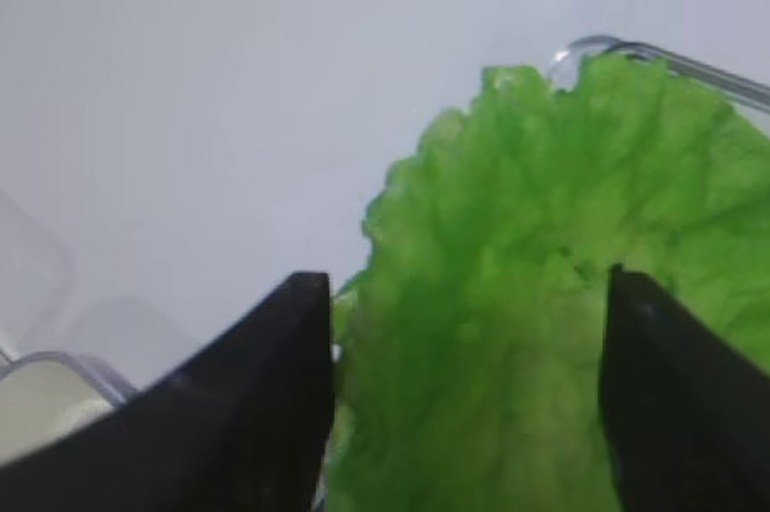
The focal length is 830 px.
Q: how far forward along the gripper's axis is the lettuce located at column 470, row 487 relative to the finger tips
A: Something like 1.0 cm.
